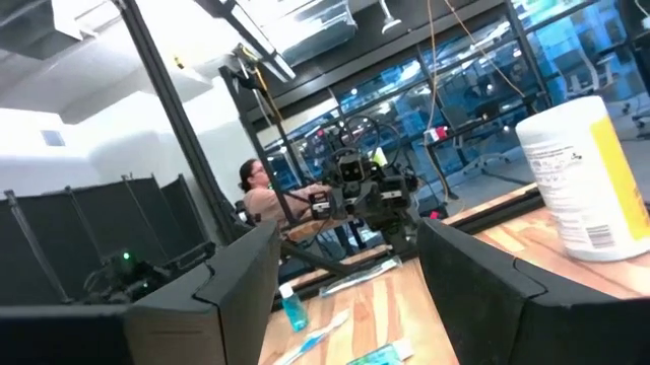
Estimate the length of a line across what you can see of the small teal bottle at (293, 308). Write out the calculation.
True size ≈ 9.3 cm
Edge pixels: (283, 285), (303, 328)
Size in pixels = sqrt((303 - 283)^2 + (328 - 285)^2) = 47 px
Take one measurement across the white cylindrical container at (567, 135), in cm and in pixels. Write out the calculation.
True size ≈ 22.0 cm
Edge pixels: (556, 106), (616, 260)
Size in pixels = sqrt((616 - 556)^2 + (260 - 106)^2) = 165 px
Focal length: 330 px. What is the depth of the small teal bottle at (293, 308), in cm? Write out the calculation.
Distance from the camera = focal length * true size / size in pixels = 330 * 9.3 / 47 = 65.3 cm
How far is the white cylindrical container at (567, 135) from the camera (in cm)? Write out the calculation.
Distance from the camera = focal length * true size / size in pixels = 330 * 22.0 / 165 = 44.0 cm
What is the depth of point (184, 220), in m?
3.490
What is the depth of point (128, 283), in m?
0.749
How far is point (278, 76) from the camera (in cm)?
447.8
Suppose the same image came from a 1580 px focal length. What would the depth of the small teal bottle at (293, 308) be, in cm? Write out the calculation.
Distance from the camera = focal length * true size / size in pixels = 1580 * 9.3 / 47 = 312.6 cm
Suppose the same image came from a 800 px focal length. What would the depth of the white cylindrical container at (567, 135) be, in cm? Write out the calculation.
Distance from the camera = focal length * true size / size in pixels = 800 * 22.0 / 165 = 106.7 cm
